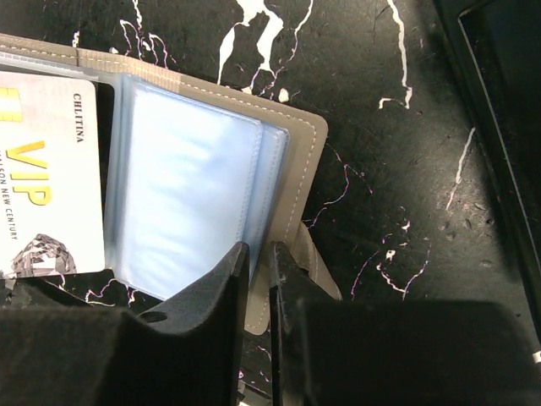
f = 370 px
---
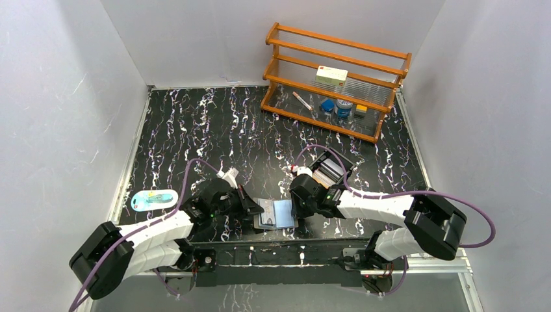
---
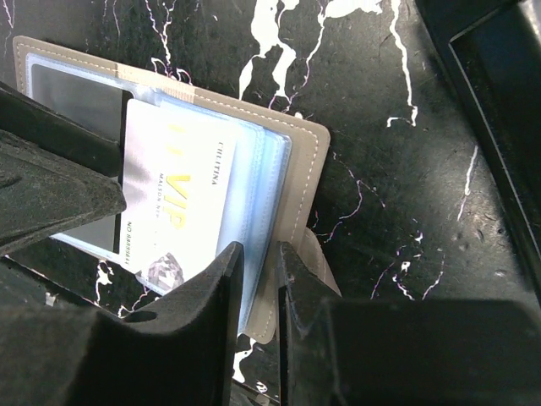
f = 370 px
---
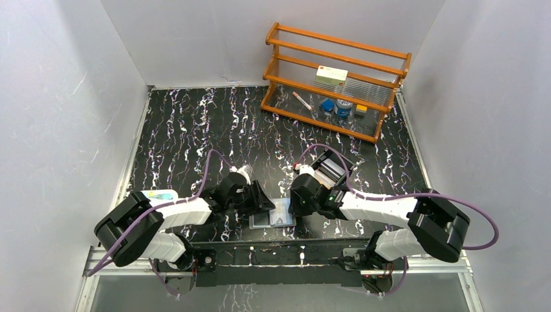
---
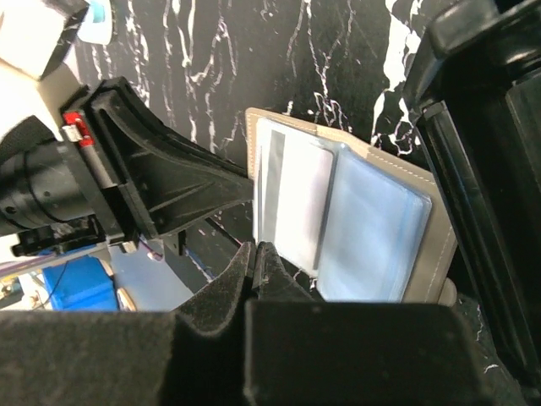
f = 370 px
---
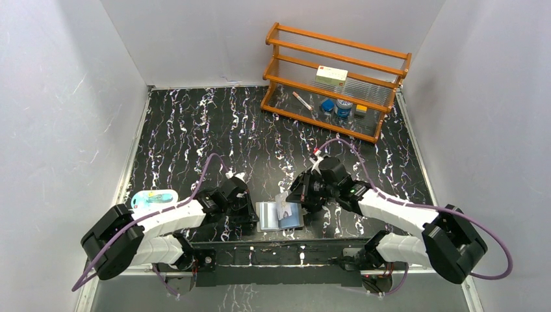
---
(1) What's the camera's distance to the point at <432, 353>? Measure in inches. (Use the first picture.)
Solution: 1.2 inches
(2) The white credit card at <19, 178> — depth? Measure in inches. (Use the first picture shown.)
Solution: 5.4 inches
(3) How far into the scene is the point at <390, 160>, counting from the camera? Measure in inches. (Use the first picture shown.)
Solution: 5.1 inches
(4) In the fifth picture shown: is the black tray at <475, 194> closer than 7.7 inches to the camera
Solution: yes
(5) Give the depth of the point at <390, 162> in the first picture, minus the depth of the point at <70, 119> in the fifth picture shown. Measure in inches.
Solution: -2.8 inches
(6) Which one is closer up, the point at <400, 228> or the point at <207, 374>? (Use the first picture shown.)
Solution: the point at <207, 374>
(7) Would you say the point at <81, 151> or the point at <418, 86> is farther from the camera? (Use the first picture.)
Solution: the point at <81, 151>
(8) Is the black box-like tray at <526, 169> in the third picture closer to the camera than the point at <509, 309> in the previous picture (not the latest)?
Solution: yes
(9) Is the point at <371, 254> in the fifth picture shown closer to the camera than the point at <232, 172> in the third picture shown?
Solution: no
